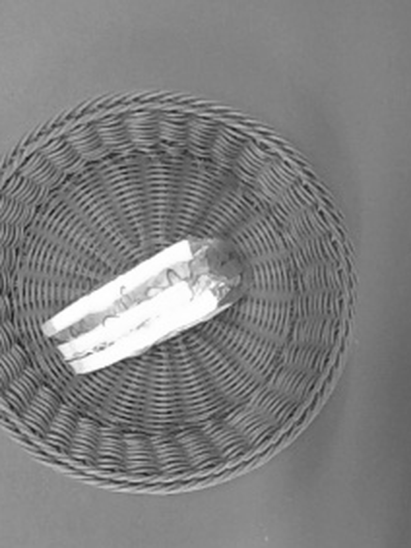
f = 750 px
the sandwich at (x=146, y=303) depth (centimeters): 50.4
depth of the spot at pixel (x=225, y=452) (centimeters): 56.9
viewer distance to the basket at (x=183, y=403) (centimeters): 59.7
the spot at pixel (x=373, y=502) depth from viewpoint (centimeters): 62.1
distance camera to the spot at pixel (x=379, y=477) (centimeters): 62.2
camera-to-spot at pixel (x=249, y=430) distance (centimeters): 57.8
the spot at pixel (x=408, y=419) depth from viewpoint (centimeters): 62.6
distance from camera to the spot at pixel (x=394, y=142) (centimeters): 62.9
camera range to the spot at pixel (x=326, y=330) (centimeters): 57.9
